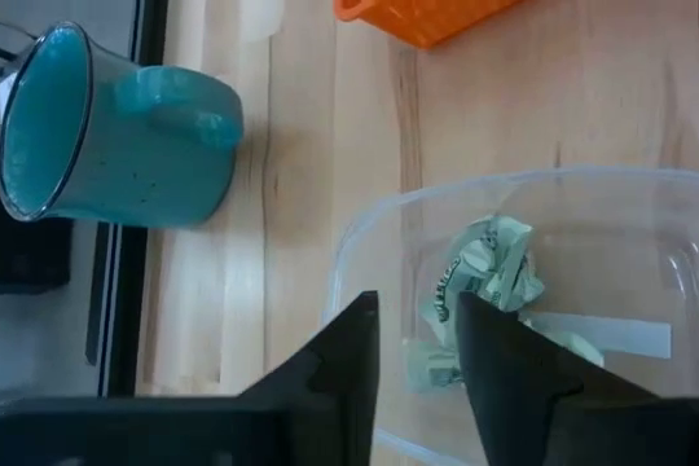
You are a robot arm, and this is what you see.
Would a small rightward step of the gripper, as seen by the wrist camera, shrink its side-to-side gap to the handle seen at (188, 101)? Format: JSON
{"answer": "no"}

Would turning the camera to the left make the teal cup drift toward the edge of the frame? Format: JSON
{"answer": "no"}

